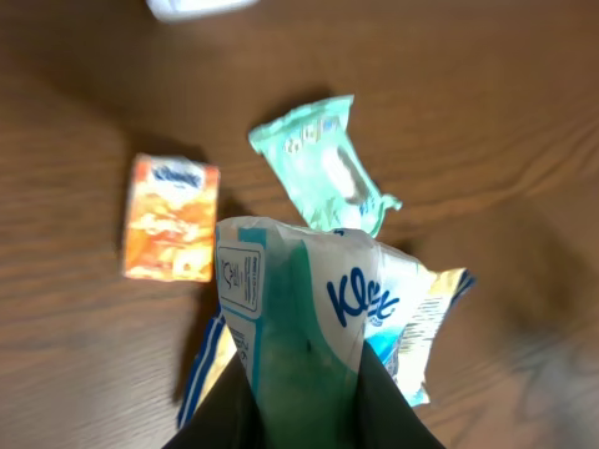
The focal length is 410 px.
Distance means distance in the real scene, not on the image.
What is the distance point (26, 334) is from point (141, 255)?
8.2cm

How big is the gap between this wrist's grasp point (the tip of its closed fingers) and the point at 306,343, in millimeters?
23

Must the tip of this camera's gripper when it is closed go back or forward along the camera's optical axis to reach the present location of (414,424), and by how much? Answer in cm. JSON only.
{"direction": "back", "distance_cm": 3.5}

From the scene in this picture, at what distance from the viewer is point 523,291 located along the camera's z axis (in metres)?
0.42

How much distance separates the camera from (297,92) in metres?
0.32

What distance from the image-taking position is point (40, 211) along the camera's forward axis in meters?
0.24

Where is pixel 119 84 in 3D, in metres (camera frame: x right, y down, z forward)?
(-0.117, -0.091, 0.260)

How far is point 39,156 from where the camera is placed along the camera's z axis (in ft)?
0.78

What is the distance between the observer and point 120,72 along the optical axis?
0.855ft

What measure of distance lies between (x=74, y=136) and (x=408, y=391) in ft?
0.92

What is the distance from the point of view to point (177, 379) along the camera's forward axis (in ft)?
0.88

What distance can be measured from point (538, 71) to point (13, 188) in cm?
50.6

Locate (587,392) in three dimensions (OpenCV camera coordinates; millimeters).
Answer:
(329, 192, 463)

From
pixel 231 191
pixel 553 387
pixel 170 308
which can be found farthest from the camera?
pixel 553 387

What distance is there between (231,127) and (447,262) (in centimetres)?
23.0

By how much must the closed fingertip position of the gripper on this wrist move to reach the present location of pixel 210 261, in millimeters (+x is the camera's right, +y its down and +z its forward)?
(-54, -11, 159)

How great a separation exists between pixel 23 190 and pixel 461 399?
391 mm

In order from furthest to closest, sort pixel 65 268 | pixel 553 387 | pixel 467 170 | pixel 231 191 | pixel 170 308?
pixel 553 387
pixel 467 170
pixel 231 191
pixel 170 308
pixel 65 268

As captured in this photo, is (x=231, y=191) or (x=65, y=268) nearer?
(x=65, y=268)

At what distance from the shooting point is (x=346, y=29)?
33.9 centimetres

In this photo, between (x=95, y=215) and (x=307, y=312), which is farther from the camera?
(x=95, y=215)

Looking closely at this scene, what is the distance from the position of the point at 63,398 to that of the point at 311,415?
0.23 m

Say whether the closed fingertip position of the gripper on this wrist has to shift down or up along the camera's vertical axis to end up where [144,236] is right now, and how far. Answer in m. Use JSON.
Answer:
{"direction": "up", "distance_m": 0.027}

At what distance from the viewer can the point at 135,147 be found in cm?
26.3

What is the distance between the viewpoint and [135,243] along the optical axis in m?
0.23

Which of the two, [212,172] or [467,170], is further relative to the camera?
[467,170]

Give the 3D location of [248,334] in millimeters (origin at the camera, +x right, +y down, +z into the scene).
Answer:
(-10, 21, 79)
